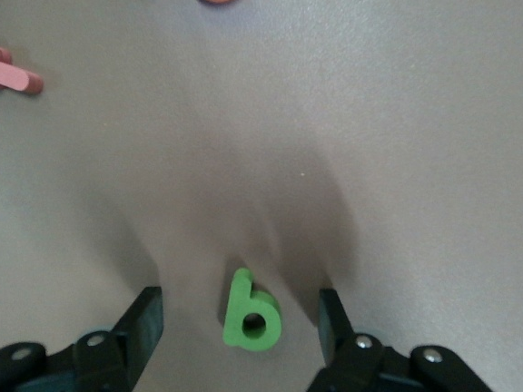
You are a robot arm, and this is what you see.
What about the green letter, within 4 centimeters of the jaw tips? Format: JSON
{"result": true}
